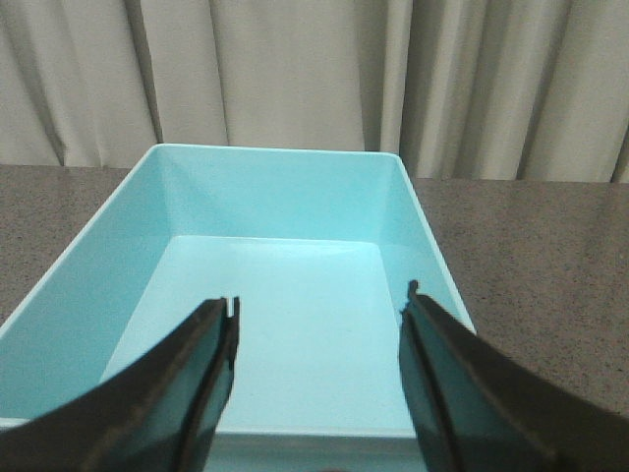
What distance separates point (384, 155) from the camera? In inches, please.
18.2
Tell me: point (241, 373) or point (563, 17), which is nearer the camera?
point (241, 373)
depth from camera for point (408, 57)
In inches, please.
24.7
Of point (280, 68) and point (64, 315), which one is farther from the camera?
point (280, 68)
